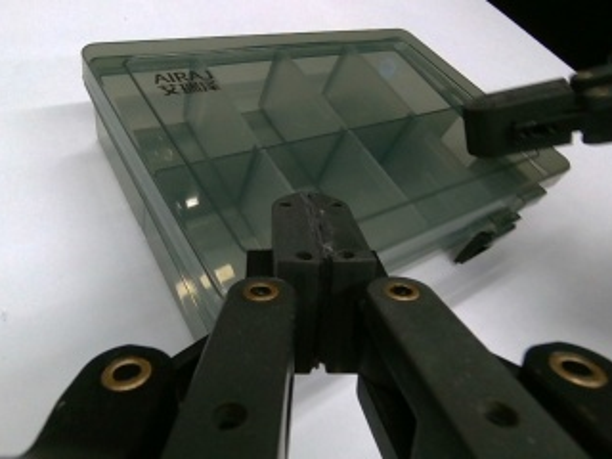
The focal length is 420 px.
Q1. Report the depth value at the spot at pixel (465, 62).
A1. 38.3 centimeters

Q2. Looking at this photo, would you say the spot at pixel (312, 435) is nearer to the camera than the spot at pixel (50, 159)? (Y/N)
A2. Y

Q3. What's the distance from my viewpoint to the spot at pixel (414, 318)?
A3. 7.0 centimeters

Q4. distance from camera to the spot at pixel (456, 299)?
A4. 21.5 centimeters

Q5. distance camera the spot at pixel (471, 251)
A5. 21.8 centimeters

Q6. Is the spot at pixel (236, 138) less than 30 centimeters away from where the picture was taken? (Y/N)
A6. Y

Q7. Estimate the distance that separates the spot at pixel (471, 251) and the spot at pixel (312, 435).
A7. 12.3 centimeters

